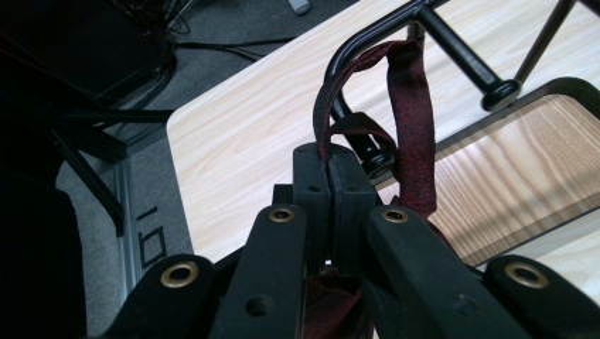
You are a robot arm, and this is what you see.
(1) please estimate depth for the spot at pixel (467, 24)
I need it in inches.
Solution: 12.9 inches.
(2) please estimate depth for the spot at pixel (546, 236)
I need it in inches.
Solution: 9.3 inches.
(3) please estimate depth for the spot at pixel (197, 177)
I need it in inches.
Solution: 14.6 inches.
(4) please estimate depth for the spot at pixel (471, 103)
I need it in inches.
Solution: 11.6 inches.
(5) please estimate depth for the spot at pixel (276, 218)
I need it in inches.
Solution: 3.0 inches.
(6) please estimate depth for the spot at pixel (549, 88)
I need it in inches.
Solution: 10.1 inches.
